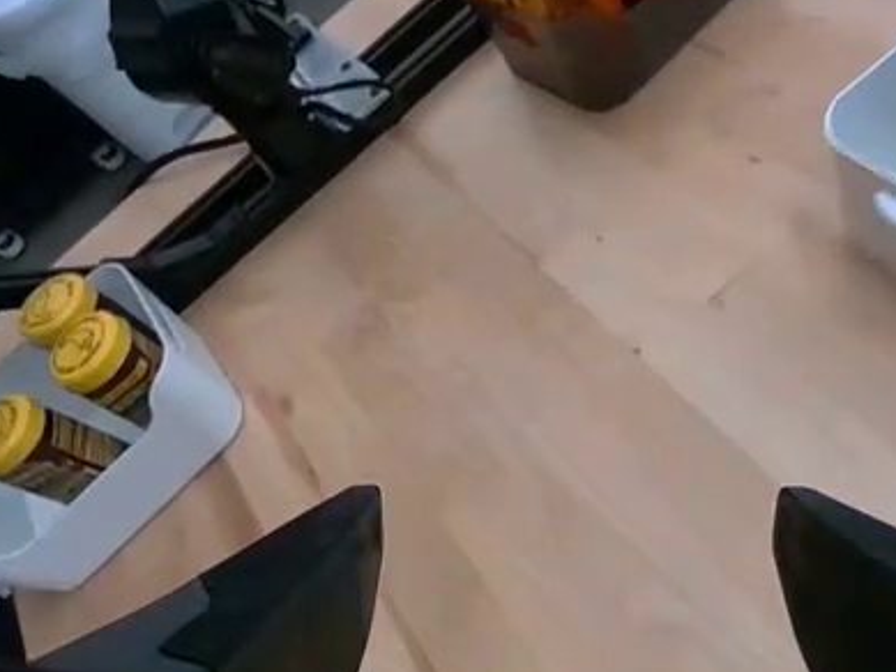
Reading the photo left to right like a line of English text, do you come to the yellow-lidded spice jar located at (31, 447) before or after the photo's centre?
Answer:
before
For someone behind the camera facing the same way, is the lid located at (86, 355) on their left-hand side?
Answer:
yes
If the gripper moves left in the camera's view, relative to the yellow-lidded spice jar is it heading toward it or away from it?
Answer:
toward it
